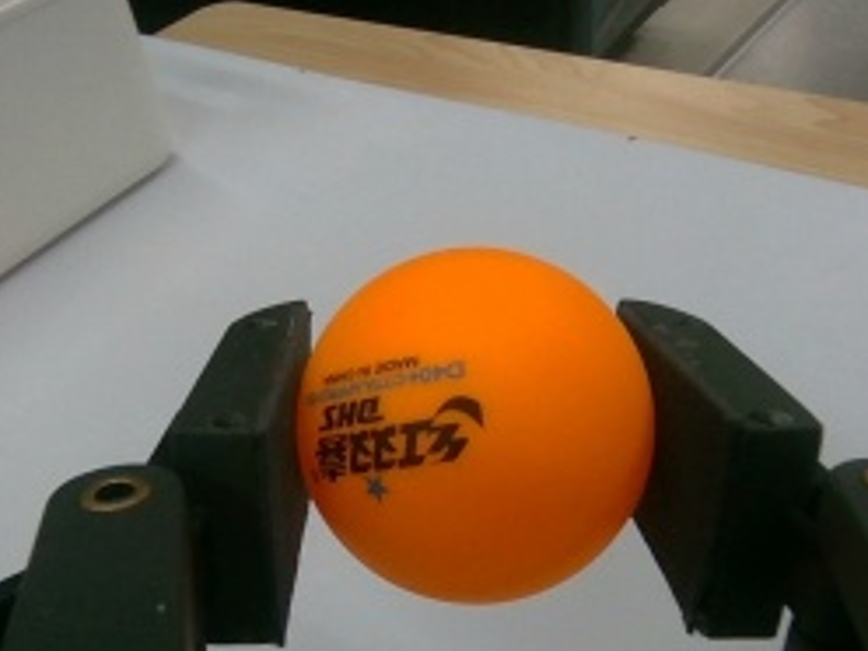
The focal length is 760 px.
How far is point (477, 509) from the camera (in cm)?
7.8
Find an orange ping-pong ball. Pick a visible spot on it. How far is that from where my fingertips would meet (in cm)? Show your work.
Where the fingertips would meet: pixel (468, 425), depth ≈ 11.2 cm
Orange ping-pong ball: pixel (477, 418), depth ≈ 7.7 cm
Ahead = object depth - fingertip depth = 7.7 - 11.2 = -3.5 cm
Right of the fingertips ≈ -0.2 cm
Down from the fingertips ≈ -0.3 cm
Distance = sqrt(ahead^2 + right^2 + down^2) = sqrt((-3.5)^2 + (-0.2)^2 + (-0.3)^2) = 3.5 cm
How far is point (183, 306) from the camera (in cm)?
30.0
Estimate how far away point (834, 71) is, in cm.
165.6
